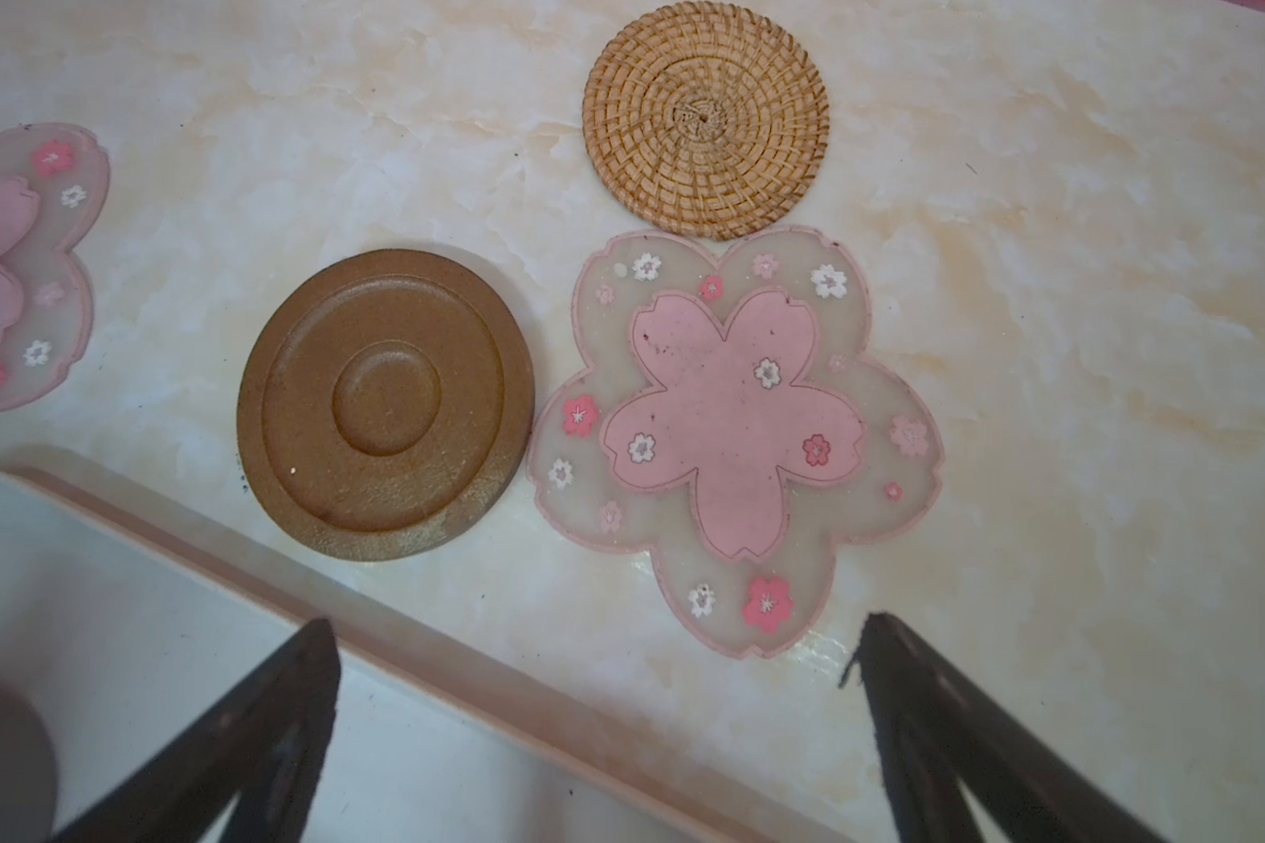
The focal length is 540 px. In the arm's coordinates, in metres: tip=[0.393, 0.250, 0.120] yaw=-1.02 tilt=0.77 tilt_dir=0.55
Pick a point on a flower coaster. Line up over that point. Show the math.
Flower coaster: at (732, 446)
Spot straight below the gripper: (594, 592)
Error right in the image ≈ 0.053 m
Error up in the image ≈ 0.050 m
Image right, in the arm's axes = (cos(yaw), sin(yaw)) = (cos(-1.02), sin(-1.02)) = (0.523, -0.852)
Image up, in the arm's axes = (-sin(yaw), cos(yaw)) = (0.852, 0.523)
Move = error right × image right + error up × image up = 0.053 × (0.523, -0.852) + 0.050 × (0.852, 0.523) = (0.070, -0.019) m
New position = tip + move = (0.393, 0.250) + (0.070, -0.019) = (0.463, 0.231) m
Length of the move = √(0.070² + (-0.019)²) = 0.073 m
Lined up before the move (within 0.02 m)? 0.073 ≥ 0.02, so no
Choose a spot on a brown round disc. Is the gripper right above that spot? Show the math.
Brown round disc: at (385, 396)
Spot straight below the gripper: (594, 592)
Error right in the image ≈ -0.082 m
Error up in the image ≈ 0.066 m
Image right, in the arm's axes = (cos(yaw), sin(yaw)) = (cos(-1.02), sin(-1.02)) = (0.523, -0.852)
Image up, in the arm's axes = (-sin(yaw), cos(yaw)) = (0.852, 0.523)
Move = error right × image right + error up × image up = -0.082 × (0.523, -0.852) + 0.066 × (0.852, 0.523) = (0.013, 0.104) m
New position = tip + move = (0.393, 0.250) + (0.013, 0.104) = (0.406, 0.354) m
Length of the move = √(0.013² + 0.104²) = 0.105 m
Lined up (within 0.02 m)? 0.105 ≥ 0.02, so no
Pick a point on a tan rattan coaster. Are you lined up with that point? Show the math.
Tan rattan coaster: at (706, 95)
Spot straight below the gripper: (594, 592)
Error right in the image ≈ 0.048 m
Error up in the image ≈ 0.195 m
Image right, in the arm's axes = (cos(yaw), sin(yaw)) = (cos(-1.02), sin(-1.02)) = (0.523, -0.852)
Image up, in the arm's axes = (-sin(yaw), cos(yaw)) = (0.852, 0.523)
Move = error right × image right + error up × image up = 0.048 × (0.523, -0.852) + 0.195 × (0.852, 0.523) = (0.191, 0.061) m
New position = tip + move = (0.393, 0.250) + (0.191, 0.061) = (0.584, 0.311) m
Length of the move = √(0.191² + 0.061²) = 0.201 m
Lined up (within 0.02 m)? 0.201 ≥ 0.02, so no
